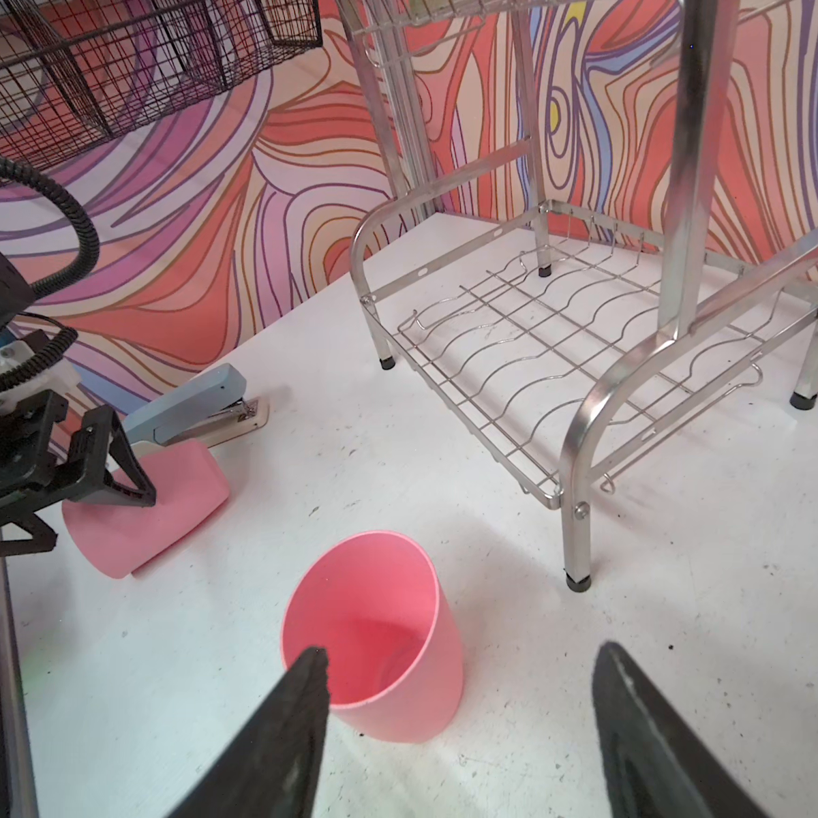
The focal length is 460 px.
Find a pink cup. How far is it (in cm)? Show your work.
Position in the image: (367, 606)
Endpoints: (312, 567), (457, 708)
Apparent span = sqrt((457 - 312)**2 + (708 - 567)**2) = 202 px
Actual span ~ 11.1 cm
Depth = focal length * actual span / apparent span = 460 * 11.1 / 202 = 25.3 cm
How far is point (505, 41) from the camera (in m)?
0.583
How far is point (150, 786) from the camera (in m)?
0.282
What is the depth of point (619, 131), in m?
0.546
